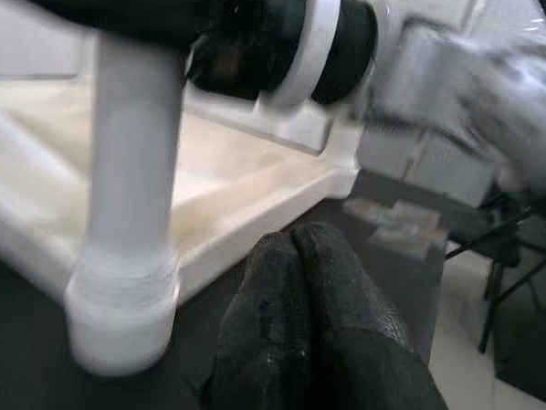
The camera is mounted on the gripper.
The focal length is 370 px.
<question>So which is further, the spot at pixel <79, 374> or the spot at pixel <407, 232>?
Options: the spot at pixel <79, 374> | the spot at pixel <407, 232></question>
<answer>the spot at pixel <407, 232></answer>
<question>Estimate, in the real 3D scene, the distance from the spot at pixel <394, 35> to the spot at pixel <79, 374>.
Options: 0.053 metres | 0.025 metres | 0.109 metres | 0.225 metres</question>
<answer>0.225 metres</answer>
<question>Compute the depth of the spot at pixel <407, 223> in camera coordinates.
Options: 0.476 metres | 0.861 metres | 1.558 metres</question>
<answer>0.476 metres</answer>
<question>The spot at pixel <161, 288> is how far from the spot at pixel <407, 223>?
Options: 0.712 metres | 0.361 metres</question>
<answer>0.361 metres</answer>
<question>Is it the spot at pixel <394, 35> or the spot at pixel <271, 329> that's closer to the camera?
Options: the spot at pixel <394, 35> | the spot at pixel <271, 329></question>
<answer>the spot at pixel <271, 329></answer>
